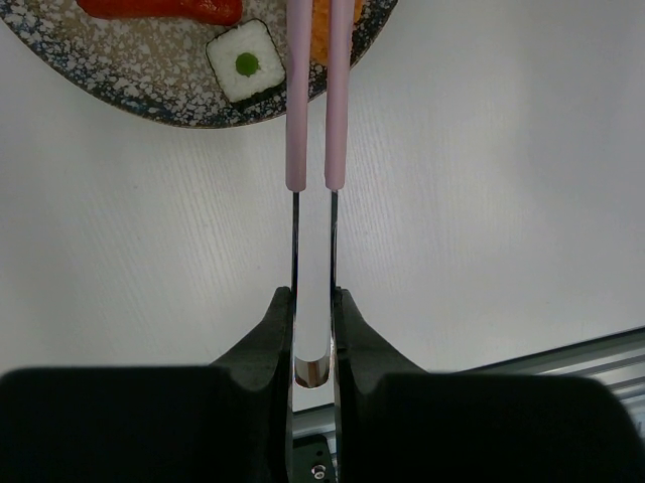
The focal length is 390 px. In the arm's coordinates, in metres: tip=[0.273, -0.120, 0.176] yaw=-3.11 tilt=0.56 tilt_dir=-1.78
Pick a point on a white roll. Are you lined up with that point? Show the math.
White roll: pixel (246, 65)
Spot straight below the gripper: (290, 202)
Gap right in the image: about -0.028 m
Gap up in the image: about 0.094 m
Image right, in the arm's axes = (cos(yaw), sin(yaw)) = (cos(-3.11), sin(-3.11)) = (-1.000, -0.032)
Image up, in the arm's axes = (-sin(yaw), cos(yaw)) = (0.032, -1.000)
Move = gap right * image right + gap up * image up = -0.028 * (-1.000, -0.032) + 0.094 * (0.032, -1.000) = (0.031, -0.093) m
Target = tip + move = (0.273, -0.120) + (0.031, -0.093) = (0.304, -0.213) m
Length of the move = sqrt(0.031^2 + (-0.093)^2) = 0.098 m
Lined up (within 0.02 m)? 0.098 >= 0.02, so no
